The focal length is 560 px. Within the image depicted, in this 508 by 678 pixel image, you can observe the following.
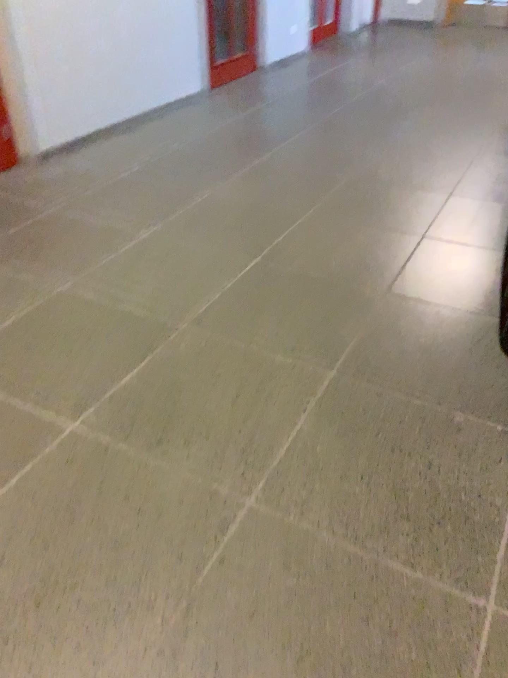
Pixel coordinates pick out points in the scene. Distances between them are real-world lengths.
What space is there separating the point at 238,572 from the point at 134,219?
2.34m

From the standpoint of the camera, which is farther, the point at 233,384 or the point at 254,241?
the point at 254,241

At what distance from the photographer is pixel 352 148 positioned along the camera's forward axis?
14.6ft

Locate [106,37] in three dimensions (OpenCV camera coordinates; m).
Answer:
(-1.16, -2.32, 4.45)

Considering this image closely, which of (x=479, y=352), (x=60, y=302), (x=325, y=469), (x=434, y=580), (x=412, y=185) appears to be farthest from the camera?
(x=412, y=185)

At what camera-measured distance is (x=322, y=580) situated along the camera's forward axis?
148cm

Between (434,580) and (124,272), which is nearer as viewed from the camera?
(434,580)

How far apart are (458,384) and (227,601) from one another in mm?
1186

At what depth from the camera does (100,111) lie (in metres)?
4.58

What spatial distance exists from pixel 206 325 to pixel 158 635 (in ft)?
4.33

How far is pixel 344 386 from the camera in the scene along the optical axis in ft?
6.93

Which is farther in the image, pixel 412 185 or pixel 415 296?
pixel 412 185

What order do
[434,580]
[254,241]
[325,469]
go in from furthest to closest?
[254,241] > [325,469] > [434,580]

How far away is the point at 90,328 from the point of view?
2.43 m

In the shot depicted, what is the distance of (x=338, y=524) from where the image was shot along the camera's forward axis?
1618 millimetres

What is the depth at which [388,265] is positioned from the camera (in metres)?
2.88

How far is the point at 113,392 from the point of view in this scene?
209cm

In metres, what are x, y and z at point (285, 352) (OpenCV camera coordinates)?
(0.13, 0.08, 2.29)

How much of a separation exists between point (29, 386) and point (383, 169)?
296 centimetres

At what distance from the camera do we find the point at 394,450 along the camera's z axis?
1852mm

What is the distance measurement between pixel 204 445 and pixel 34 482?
0.54 meters

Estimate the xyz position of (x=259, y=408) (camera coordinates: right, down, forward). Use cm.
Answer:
(2, 27, 202)

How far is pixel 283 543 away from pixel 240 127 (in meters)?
4.13
